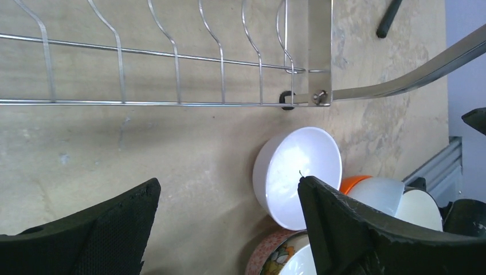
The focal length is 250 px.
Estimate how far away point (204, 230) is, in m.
0.260
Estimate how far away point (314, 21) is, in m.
0.239
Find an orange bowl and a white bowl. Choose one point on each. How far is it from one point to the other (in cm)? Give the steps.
Orange bowl: pixel (349, 181), depth ≈ 30.5 cm
White bowl: pixel (299, 154), depth ≈ 31.2 cm
Difference in the image plane ≈ 7.0 cm
Depth difference = 31.2 − 30.5 = 0.7 cm
Distance = √(difference in the image plane² + depth difference²) = √(7.0² + 0.7²) = 7.0 cm
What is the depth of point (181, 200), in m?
0.244
